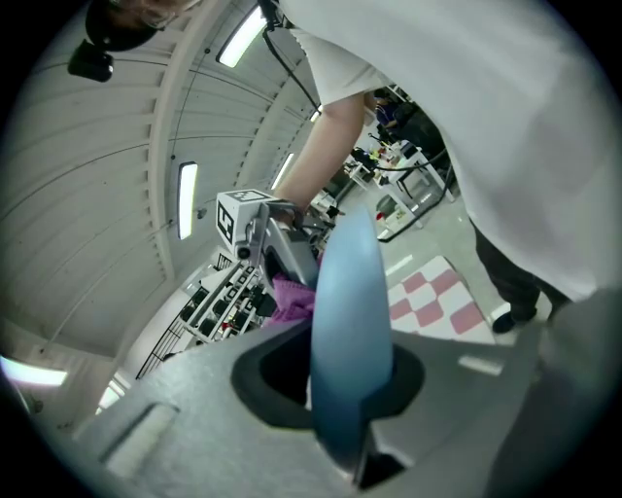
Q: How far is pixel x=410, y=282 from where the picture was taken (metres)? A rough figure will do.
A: Roughly 0.50 m.
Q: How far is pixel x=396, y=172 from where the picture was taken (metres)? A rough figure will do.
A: Roughly 1.36 m.
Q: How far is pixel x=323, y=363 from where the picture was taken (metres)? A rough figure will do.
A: Roughly 0.07 m.
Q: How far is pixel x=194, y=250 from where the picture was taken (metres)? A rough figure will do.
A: Roughly 2.76 m.
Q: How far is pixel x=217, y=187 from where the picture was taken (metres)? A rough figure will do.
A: Roughly 2.36 m.
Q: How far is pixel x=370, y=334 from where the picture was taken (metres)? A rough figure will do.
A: Roughly 0.07 m.
